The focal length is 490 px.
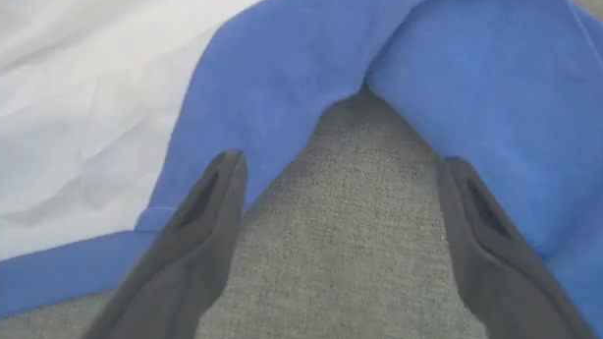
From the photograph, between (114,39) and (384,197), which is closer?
(384,197)

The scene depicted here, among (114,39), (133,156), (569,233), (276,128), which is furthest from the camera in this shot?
(114,39)

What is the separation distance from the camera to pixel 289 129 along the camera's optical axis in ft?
0.490

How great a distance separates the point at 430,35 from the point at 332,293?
0.270 feet

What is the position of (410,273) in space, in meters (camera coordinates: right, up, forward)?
(0.033, -0.031, 0.148)

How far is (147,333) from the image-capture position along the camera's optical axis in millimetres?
70

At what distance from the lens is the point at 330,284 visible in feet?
0.497

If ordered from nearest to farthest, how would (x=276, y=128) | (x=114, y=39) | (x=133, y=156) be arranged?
(x=276, y=128) < (x=133, y=156) < (x=114, y=39)

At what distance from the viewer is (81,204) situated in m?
0.177

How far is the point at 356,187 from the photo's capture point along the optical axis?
0.527ft

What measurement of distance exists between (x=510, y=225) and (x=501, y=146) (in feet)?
0.178

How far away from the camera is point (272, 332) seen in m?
0.150

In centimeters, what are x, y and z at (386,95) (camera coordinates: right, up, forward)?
(2.6, 2.2, 14.4)

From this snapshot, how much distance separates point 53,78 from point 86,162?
48mm

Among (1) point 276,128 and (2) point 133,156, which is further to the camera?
(2) point 133,156

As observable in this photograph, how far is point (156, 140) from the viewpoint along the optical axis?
0.172 meters

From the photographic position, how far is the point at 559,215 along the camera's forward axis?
13.0 cm

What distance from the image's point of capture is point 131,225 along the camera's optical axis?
169 mm

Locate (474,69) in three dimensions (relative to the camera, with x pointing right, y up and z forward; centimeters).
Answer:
(5.1, 2.9, 13.7)

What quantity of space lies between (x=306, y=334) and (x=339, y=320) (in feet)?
0.034

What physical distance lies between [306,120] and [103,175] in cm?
7.9

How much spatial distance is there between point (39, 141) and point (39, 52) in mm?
49

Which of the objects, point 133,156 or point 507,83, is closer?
point 507,83
